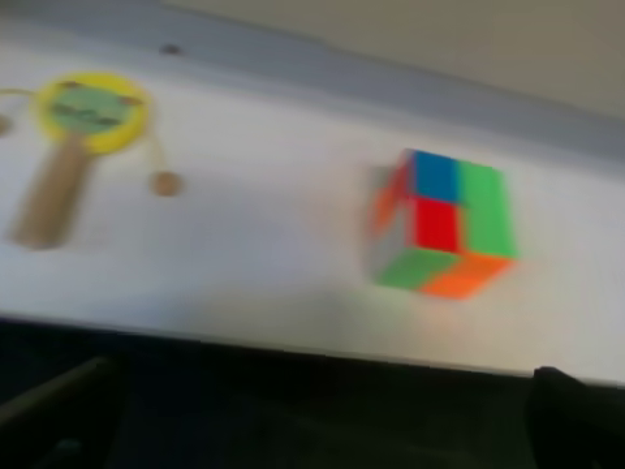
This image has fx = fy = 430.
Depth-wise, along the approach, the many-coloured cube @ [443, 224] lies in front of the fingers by nine centimetres.
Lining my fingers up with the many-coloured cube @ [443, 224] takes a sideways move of five centimetres right.
